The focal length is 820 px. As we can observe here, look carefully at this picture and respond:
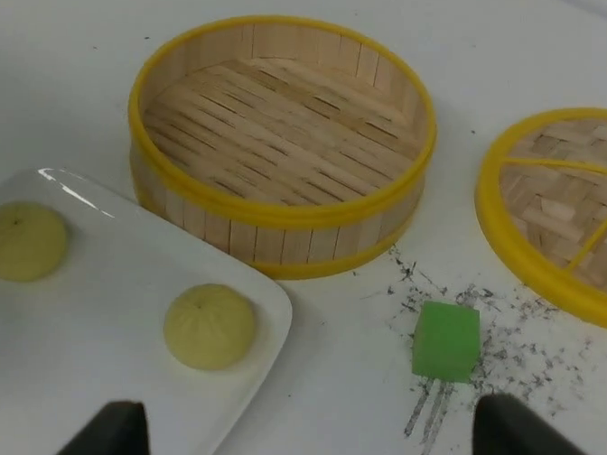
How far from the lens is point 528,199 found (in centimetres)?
60.5

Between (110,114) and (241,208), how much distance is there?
7.84 inches

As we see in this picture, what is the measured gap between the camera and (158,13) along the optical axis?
0.764m

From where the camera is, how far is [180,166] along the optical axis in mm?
586

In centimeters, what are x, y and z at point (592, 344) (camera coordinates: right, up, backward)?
(19.1, -7.7, -54.7)

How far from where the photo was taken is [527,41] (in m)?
0.782

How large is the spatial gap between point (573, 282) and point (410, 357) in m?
0.126

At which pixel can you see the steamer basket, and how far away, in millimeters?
(277, 224), 523 millimeters

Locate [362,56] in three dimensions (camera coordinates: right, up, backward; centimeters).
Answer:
(4.7, 13.7, -66.0)

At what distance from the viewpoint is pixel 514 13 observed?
2.668 feet

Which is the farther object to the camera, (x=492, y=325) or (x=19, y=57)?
(x=19, y=57)

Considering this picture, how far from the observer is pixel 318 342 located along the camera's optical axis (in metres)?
0.529

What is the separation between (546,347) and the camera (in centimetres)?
54.3

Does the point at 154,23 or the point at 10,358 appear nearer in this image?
the point at 10,358

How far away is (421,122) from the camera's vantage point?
2.002 feet

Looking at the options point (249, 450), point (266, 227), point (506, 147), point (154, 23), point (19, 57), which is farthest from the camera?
point (154, 23)

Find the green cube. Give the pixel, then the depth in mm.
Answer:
(445,340), 499 mm

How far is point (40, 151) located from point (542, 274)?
381mm

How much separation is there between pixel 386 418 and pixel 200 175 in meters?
0.216
